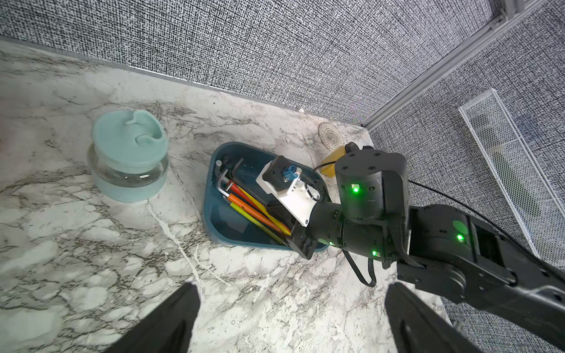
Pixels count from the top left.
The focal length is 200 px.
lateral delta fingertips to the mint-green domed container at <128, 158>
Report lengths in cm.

left: 16.5 centimeters

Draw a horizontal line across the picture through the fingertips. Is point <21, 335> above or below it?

below

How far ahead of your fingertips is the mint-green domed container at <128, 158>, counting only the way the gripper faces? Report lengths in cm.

approx. 12.9 centimeters

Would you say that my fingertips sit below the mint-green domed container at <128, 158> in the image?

yes

